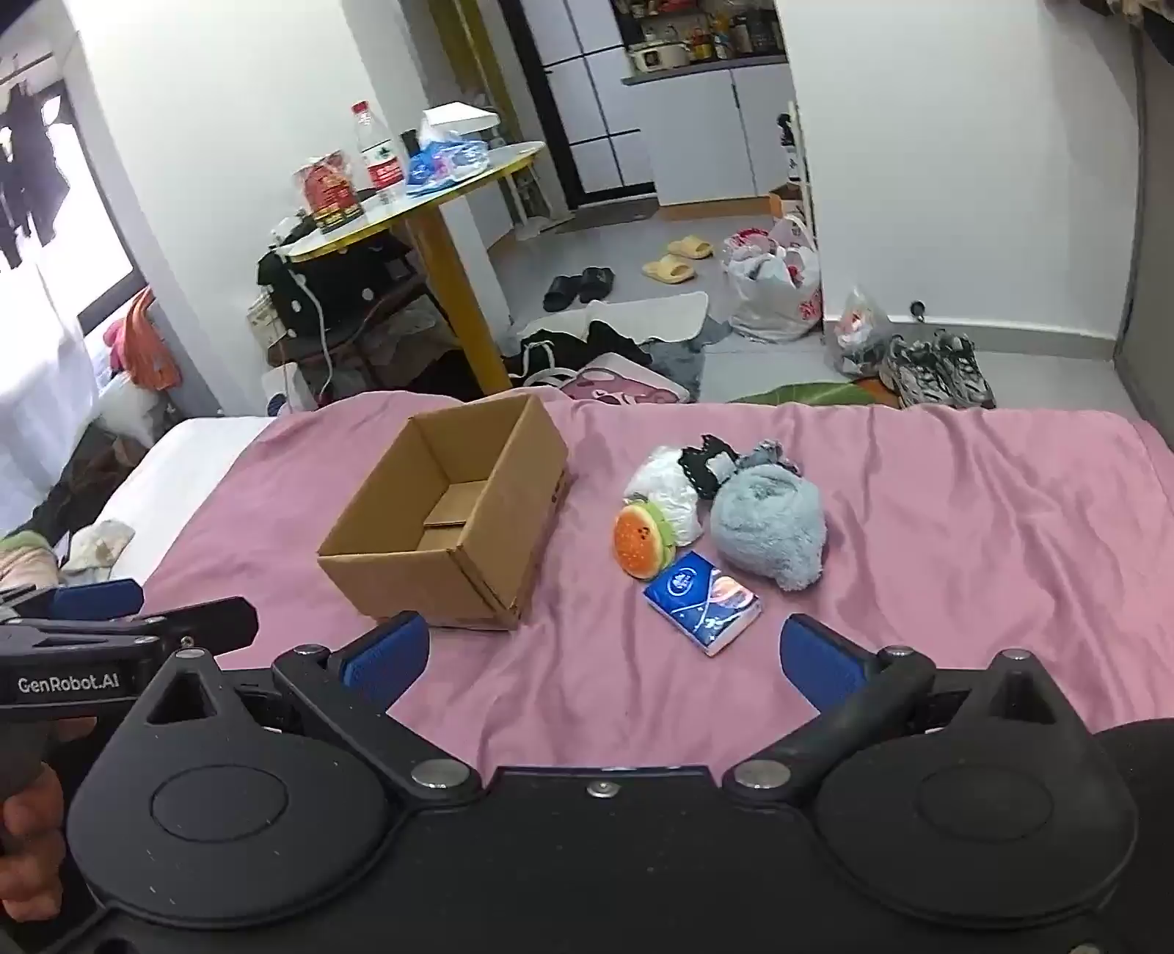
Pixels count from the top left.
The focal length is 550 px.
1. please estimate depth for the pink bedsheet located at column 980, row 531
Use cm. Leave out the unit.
34.2
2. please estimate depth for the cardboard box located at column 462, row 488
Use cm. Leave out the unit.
56.7
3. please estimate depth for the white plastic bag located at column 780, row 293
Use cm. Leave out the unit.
128.7
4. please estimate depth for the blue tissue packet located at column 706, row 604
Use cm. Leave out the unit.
36.5
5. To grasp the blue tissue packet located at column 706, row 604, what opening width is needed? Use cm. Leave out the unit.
5.0
